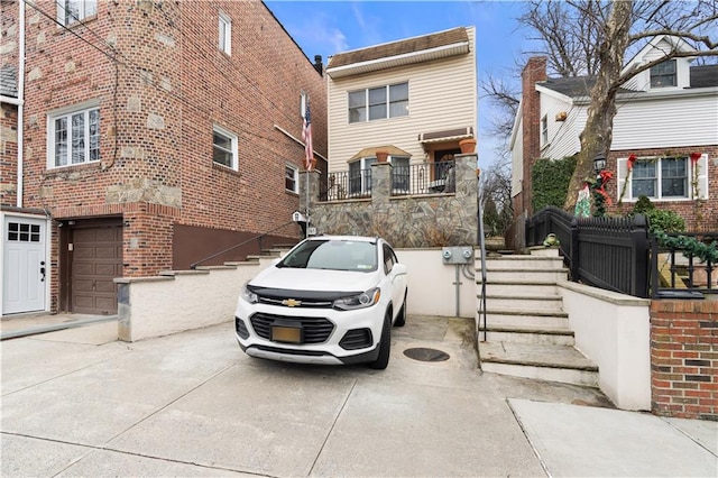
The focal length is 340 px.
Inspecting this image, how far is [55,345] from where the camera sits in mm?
5355

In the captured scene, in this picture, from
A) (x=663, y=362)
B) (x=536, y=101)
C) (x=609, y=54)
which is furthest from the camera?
(x=536, y=101)

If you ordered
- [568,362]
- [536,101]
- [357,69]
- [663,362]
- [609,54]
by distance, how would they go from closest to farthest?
[663,362], [568,362], [609,54], [357,69], [536,101]

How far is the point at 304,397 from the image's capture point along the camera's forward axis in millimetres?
3436

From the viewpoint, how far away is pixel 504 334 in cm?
506

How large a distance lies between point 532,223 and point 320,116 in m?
10.3

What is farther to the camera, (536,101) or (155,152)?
(536,101)

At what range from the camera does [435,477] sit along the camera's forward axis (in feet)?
7.57

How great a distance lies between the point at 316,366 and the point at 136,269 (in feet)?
15.5

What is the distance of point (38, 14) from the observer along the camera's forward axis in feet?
26.8

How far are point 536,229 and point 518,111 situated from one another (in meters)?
12.4

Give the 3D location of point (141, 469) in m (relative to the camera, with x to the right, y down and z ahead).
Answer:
(-1.48, 1.58, 2.33)

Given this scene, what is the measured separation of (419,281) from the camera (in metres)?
7.99

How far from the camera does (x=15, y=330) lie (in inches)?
242

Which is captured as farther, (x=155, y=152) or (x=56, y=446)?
(x=155, y=152)

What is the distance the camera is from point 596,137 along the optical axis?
9.55m

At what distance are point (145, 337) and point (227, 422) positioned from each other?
369 cm

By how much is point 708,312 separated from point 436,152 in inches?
399

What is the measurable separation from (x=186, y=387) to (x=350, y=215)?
21.3ft

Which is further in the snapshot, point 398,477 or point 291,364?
point 291,364

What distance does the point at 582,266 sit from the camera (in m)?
5.30

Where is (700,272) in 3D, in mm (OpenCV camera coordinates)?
(4325, 419, 4312)

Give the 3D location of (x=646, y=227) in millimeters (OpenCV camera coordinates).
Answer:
(2935, -120, 3475)
